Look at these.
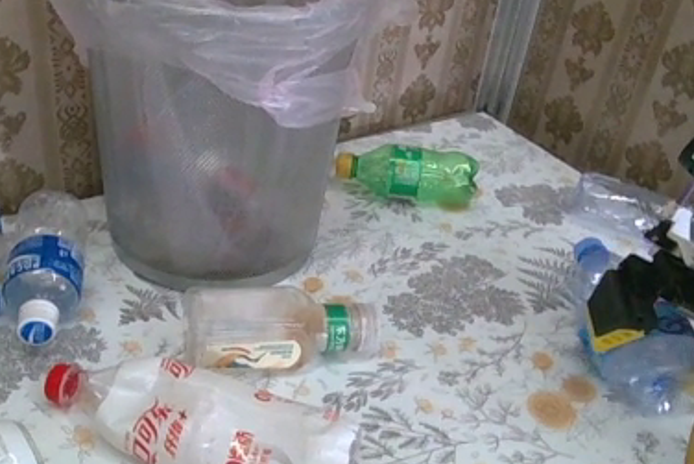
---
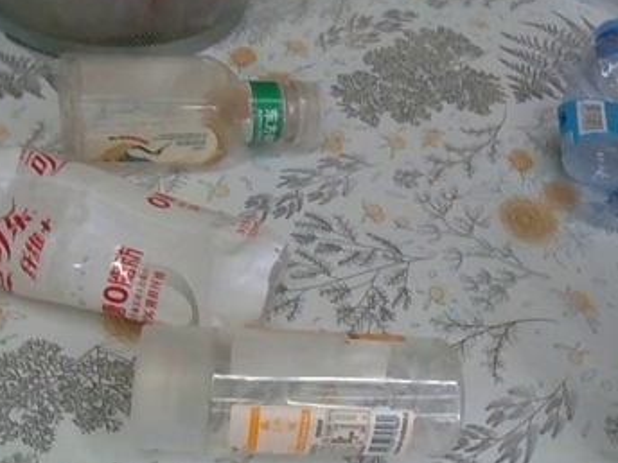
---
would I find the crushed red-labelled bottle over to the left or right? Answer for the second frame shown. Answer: left
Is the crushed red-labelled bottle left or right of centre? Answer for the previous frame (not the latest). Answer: left
